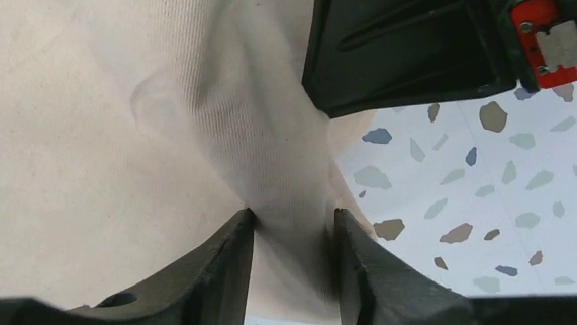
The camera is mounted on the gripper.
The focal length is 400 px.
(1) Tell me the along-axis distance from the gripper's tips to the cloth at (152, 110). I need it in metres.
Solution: about 0.042 meters
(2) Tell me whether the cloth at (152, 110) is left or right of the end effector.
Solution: left
